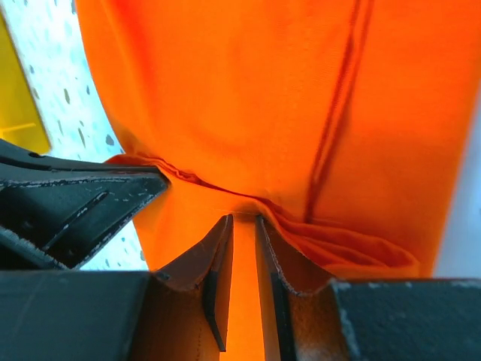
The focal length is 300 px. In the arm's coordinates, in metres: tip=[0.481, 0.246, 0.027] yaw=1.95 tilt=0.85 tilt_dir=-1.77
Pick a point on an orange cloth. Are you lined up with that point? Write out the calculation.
Orange cloth: at (316, 116)
Going straight down, the gripper lands at: (247, 218)
Offset right in the image: about 0.035 m
Offset up in the image: about 0.057 m
Image right, in the arm's axes = (cos(yaw), sin(yaw)) = (cos(1.95), sin(1.95)) = (-0.370, 0.929)
Image up, in the arm's axes = (-sin(yaw), cos(yaw)) = (-0.929, -0.370)
Move = offset right * image right + offset up * image up = 0.035 * (-0.370, 0.929) + 0.057 * (-0.929, -0.370) = (-0.066, 0.011) m
Goal = tip + move = (0.481, 0.246) + (-0.066, 0.011) = (0.415, 0.257) m
Distance to move = sqrt((-0.066)^2 + 0.011^2) = 0.067 m
Lined up (within 0.02 m)? 0.067 >= 0.02, so no
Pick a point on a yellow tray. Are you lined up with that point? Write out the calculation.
Yellow tray: at (22, 129)
Going straight down, the gripper lands at: (247, 218)
Offset right in the image: about -0.412 m
Offset up in the image: about -0.026 m, ignoring height (the point only appears above the landing spot because of the viewpoint)
Image right, in the arm's axes = (cos(yaw), sin(yaw)) = (cos(1.95), sin(1.95)) = (-0.370, 0.929)
Image up, in the arm's axes = (-sin(yaw), cos(yaw)) = (-0.929, -0.370)
Move = offset right * image right + offset up * image up = -0.412 * (-0.370, 0.929) + (-0.026) * (-0.929, -0.370) = (0.177, -0.373) m
Goal = tip + move = (0.481, 0.246) + (0.177, -0.373) = (0.658, -0.127) m
Distance to move = sqrt(0.177^2 + (-0.373)^2) = 0.413 m
Lined up (within 0.02 m)? 0.413 >= 0.02, so no
